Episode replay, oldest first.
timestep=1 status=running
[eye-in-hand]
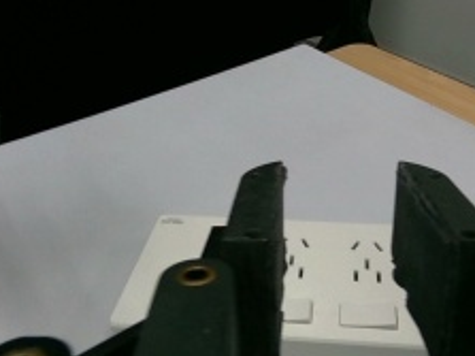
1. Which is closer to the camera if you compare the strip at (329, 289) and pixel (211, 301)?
pixel (211, 301)
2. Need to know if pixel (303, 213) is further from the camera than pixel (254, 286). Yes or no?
yes
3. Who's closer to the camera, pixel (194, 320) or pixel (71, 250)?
pixel (194, 320)
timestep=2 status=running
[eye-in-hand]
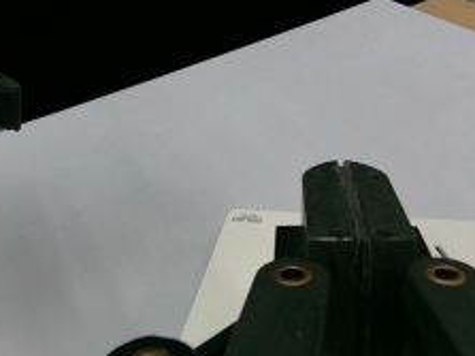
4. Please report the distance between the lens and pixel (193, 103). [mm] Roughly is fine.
365 mm
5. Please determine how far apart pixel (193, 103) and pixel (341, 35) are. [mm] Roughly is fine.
158 mm
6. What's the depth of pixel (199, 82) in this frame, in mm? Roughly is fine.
390 mm
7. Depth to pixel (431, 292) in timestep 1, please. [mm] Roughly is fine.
80 mm
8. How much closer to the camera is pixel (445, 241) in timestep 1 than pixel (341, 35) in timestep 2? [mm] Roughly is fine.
344 mm
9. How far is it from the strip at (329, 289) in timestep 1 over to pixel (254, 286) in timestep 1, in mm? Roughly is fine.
186 mm
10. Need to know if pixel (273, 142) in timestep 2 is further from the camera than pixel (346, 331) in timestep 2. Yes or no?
yes
